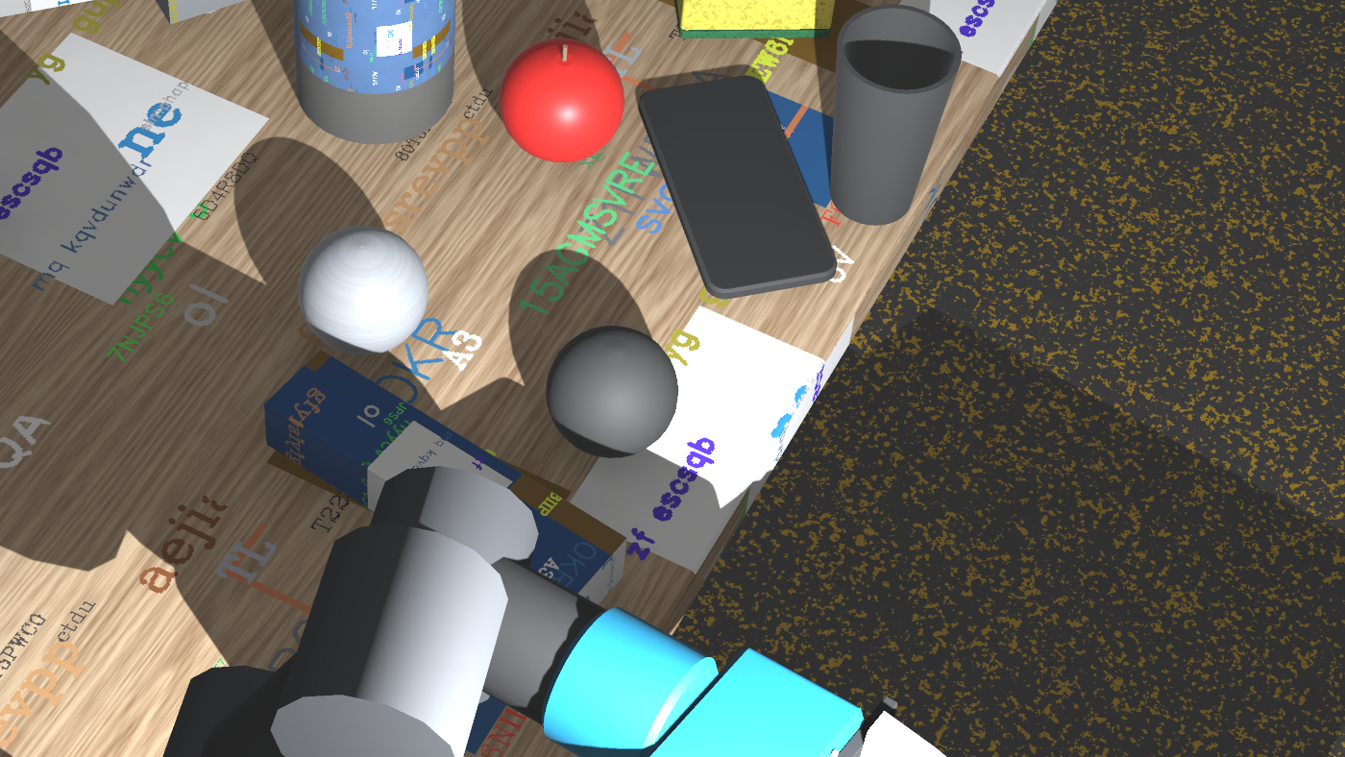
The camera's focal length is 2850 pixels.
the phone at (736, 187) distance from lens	5 feet
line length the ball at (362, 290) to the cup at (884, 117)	1 foot
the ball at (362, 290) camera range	5 feet
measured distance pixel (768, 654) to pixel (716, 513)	3 feet
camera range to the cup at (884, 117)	5 feet
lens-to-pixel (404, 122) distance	5 feet
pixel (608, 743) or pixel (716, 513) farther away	pixel (716, 513)
